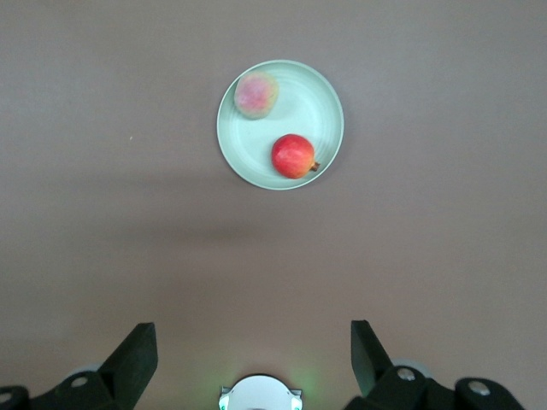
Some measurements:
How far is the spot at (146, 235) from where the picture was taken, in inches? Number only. 26.1
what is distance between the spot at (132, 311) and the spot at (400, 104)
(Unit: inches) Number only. 26.7
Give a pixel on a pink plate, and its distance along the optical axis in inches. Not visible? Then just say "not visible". not visible
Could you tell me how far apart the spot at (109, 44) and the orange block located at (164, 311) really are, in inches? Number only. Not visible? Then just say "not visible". not visible
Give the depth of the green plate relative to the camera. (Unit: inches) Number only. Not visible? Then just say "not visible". 22.9
